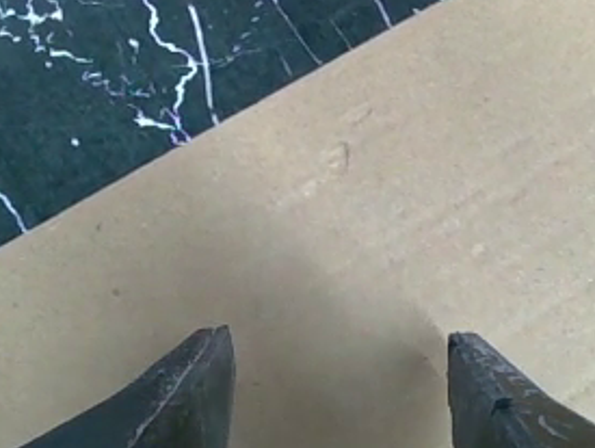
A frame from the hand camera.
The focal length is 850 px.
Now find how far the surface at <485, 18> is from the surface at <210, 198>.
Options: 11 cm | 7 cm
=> 7 cm
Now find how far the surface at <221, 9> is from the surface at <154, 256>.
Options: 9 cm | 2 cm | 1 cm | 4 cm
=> 9 cm
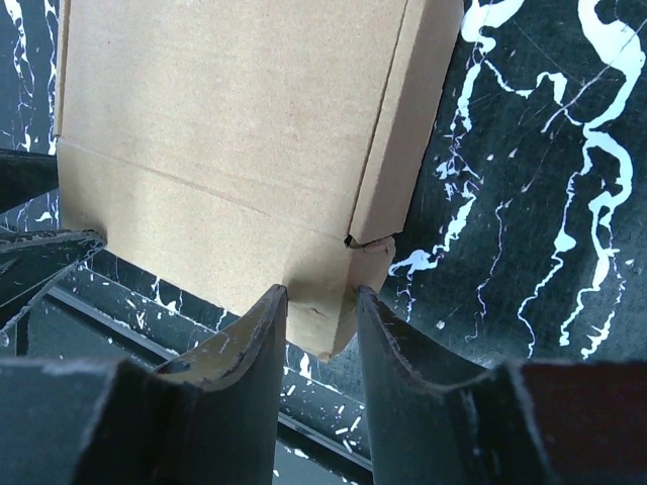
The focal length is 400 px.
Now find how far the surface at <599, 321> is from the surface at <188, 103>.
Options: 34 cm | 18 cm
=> 18 cm
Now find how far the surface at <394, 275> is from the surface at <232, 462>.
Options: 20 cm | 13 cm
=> 13 cm
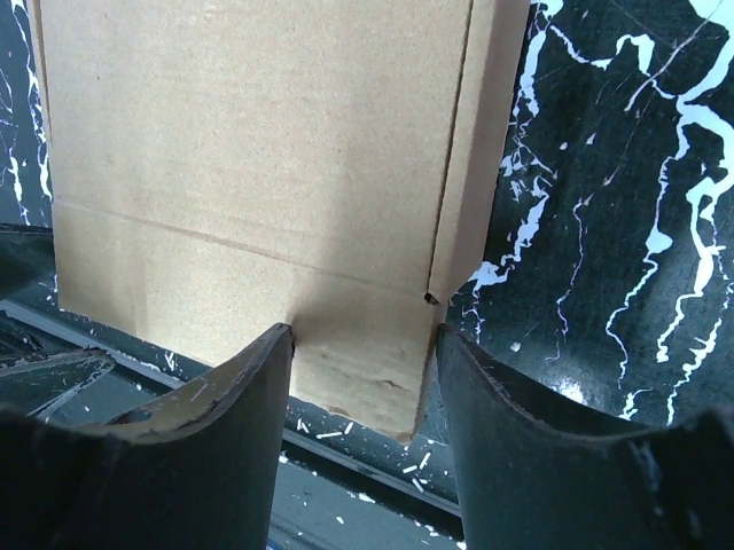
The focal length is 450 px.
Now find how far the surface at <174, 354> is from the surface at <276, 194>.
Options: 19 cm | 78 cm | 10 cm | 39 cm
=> 19 cm
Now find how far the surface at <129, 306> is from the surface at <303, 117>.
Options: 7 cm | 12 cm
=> 12 cm
